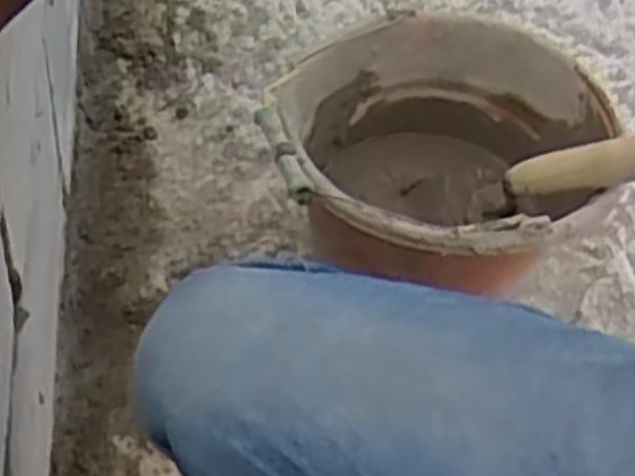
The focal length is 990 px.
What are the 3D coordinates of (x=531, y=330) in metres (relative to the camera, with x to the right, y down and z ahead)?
(0.113, 0.049, 0.527)

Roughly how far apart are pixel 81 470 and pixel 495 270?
39.4 centimetres

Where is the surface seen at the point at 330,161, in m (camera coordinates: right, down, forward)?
(0.012, -0.072, 0.941)

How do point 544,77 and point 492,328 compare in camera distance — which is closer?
point 492,328

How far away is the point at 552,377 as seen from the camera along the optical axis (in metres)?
0.493

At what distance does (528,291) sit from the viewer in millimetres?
991

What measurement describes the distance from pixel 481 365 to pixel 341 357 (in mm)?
70

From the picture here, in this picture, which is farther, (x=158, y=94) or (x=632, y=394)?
(x=158, y=94)

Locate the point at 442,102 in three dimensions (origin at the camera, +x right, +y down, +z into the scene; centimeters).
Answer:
(12.0, -13.1, 95.6)

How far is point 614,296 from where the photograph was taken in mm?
982

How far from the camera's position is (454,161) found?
0.949 m

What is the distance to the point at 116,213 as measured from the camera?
3.168 ft

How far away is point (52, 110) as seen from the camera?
0.849 meters

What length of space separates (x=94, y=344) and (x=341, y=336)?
425 millimetres

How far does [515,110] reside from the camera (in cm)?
95.1

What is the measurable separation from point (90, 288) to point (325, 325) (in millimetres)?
456

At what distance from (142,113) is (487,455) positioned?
709mm

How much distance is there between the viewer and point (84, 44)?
111.2 cm

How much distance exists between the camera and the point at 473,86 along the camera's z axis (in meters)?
0.947

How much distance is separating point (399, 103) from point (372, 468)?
53.1 cm

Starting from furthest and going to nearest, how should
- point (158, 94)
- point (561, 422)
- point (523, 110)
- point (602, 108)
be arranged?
point (158, 94) > point (523, 110) > point (602, 108) > point (561, 422)

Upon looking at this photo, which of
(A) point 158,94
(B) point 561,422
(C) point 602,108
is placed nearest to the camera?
(B) point 561,422

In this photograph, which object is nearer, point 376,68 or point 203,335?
point 203,335
